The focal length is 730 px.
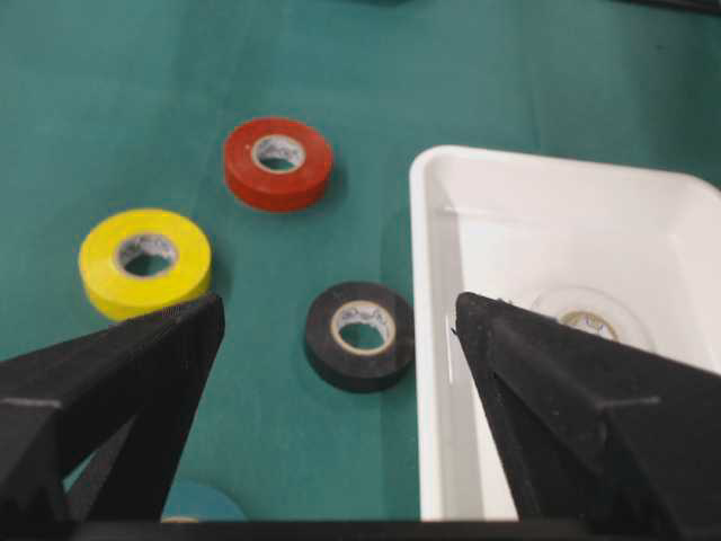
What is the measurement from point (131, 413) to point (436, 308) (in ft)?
1.044

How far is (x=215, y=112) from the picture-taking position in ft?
1.742

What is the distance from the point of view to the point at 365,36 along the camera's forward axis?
61.4 cm

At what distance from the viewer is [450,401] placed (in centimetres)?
41.0

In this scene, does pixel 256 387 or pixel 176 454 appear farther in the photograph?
pixel 256 387

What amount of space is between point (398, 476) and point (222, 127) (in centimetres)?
27.9

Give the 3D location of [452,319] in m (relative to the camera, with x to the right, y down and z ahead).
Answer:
(0.059, 0.024, 0.446)

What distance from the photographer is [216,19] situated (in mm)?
599

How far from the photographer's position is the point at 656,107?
613 mm

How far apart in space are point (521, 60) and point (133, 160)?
33.9cm

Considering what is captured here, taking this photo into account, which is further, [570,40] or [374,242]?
[570,40]

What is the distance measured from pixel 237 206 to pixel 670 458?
1.384 ft

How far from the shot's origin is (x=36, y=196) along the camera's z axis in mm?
460

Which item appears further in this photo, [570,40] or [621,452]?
[570,40]

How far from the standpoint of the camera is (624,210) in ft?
1.657

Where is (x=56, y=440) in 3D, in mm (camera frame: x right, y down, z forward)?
(-35, 19, 85)

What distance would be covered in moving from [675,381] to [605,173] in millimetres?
422

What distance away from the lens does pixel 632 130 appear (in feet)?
1.937

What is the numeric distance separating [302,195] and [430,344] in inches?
5.79

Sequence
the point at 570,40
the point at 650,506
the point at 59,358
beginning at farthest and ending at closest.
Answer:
the point at 570,40 > the point at 59,358 > the point at 650,506

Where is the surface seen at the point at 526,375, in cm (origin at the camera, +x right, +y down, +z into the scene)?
(2.7, 1.5, 11.4)

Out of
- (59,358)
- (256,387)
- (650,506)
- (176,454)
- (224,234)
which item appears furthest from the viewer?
(224,234)

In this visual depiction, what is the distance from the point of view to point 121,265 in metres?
0.428
